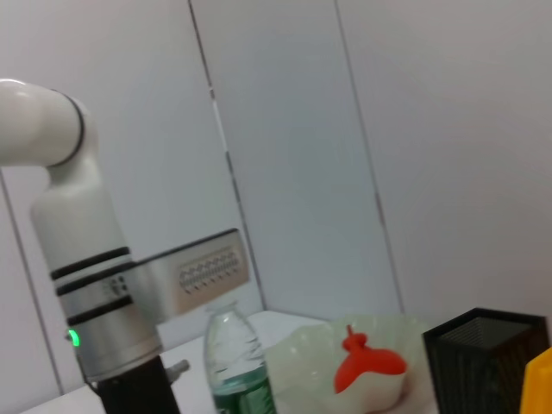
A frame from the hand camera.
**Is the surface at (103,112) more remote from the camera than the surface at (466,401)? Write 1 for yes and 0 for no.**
1

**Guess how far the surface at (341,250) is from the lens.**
Looks like 83.2 centimeters.

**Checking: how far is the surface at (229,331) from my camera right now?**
It's about 51.2 centimeters away.

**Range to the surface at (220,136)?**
106.0 centimeters from the camera.

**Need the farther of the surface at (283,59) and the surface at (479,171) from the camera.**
The surface at (283,59) is the more distant one.

